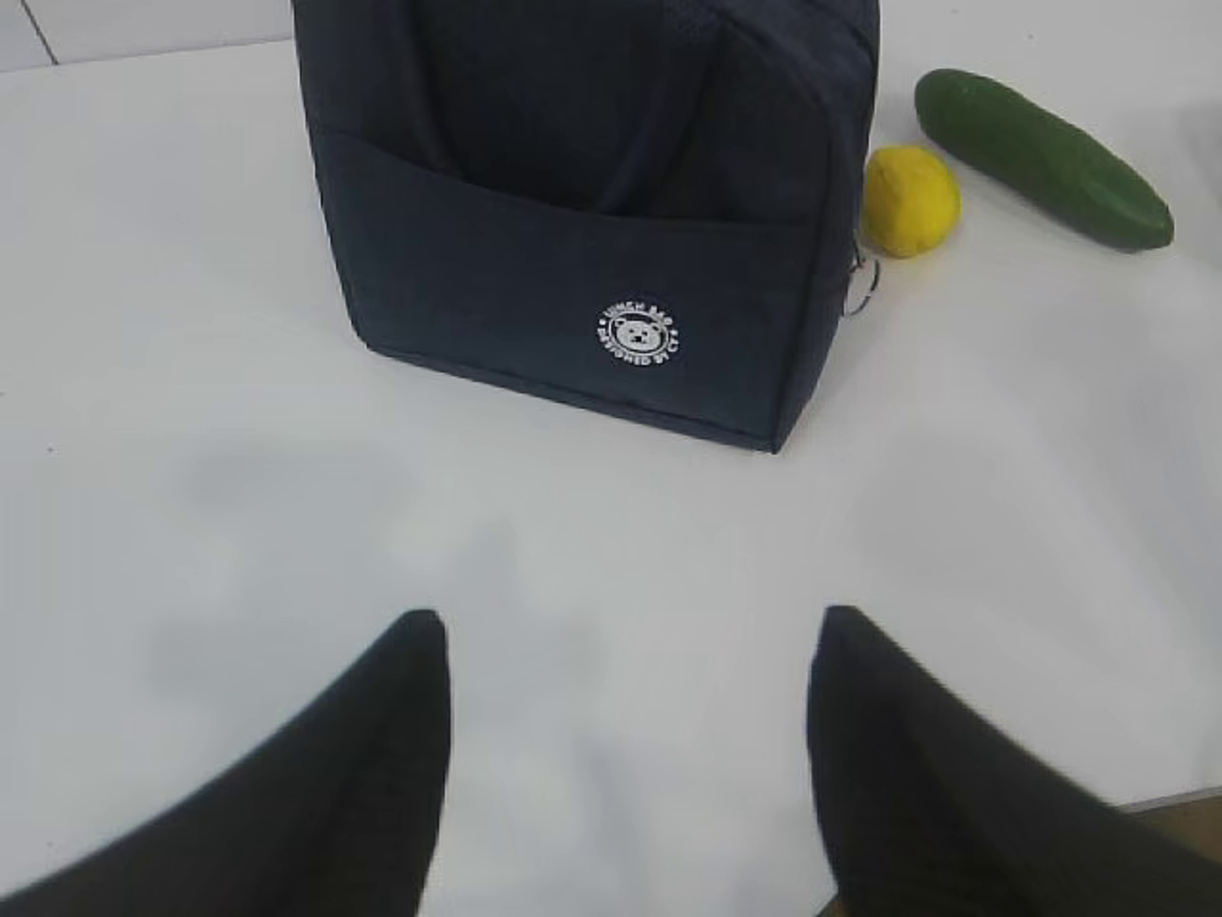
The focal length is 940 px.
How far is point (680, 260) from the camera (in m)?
0.357
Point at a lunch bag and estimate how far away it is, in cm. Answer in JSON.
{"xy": [575, 213], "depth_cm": 35.3}
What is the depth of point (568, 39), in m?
0.312
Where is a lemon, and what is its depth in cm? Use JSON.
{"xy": [911, 197], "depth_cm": 48.7}
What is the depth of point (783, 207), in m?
0.333
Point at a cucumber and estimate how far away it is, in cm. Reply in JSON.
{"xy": [1041, 130], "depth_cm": 51.3}
